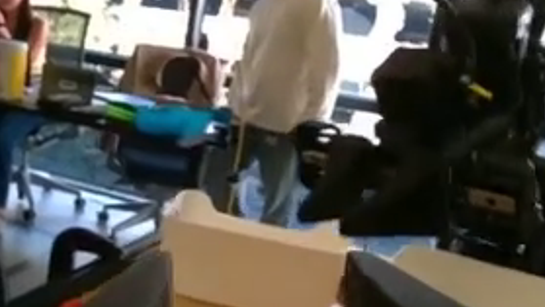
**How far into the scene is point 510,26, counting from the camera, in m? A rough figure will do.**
The camera is separated from point 510,26 by 0.47 m.

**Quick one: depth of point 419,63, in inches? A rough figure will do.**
From the viewpoint of this photo, point 419,63 is 18 in away.

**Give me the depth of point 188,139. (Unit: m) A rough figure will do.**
The camera sees point 188,139 at a depth of 2.06 m.

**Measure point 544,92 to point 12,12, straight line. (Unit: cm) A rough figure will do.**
Straight-line distance, point 544,92 to point 12,12: 273 cm.

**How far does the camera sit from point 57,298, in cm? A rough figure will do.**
In camera coordinates, point 57,298 has a depth of 55 cm.

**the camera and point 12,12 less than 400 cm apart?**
Yes

